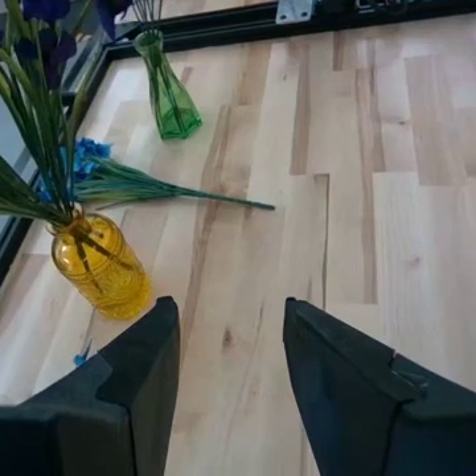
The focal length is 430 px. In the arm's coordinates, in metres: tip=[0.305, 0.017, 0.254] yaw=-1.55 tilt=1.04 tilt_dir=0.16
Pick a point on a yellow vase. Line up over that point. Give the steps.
Yellow vase: pixel (94, 258)
Spot straight below the gripper: below the picture
Error right in the picture ≈ -0.141 m
Error up in the picture ≈ 0.166 m
Picture right, in the arm's axes = (cos(yaw), sin(yaw)) = (cos(-1.55), sin(-1.55)) = (0.021, -1.000)
Picture up, in the arm's axes = (-sin(yaw), cos(yaw)) = (1.000, 0.021)
Move = error right × picture right + error up × picture up = -0.141 × (0.021, -1.000) + 0.166 × (1.000, 0.021) = (0.163, 0.144) m
Target = tip + move = (0.305, 0.017) + (0.163, 0.144) = (0.468, 0.161) m
Length of the move = √(0.163² + 0.144²) = 0.217 m
Lined up to begin with (within 0.02 m)? 0.217 ≥ 0.02, so no
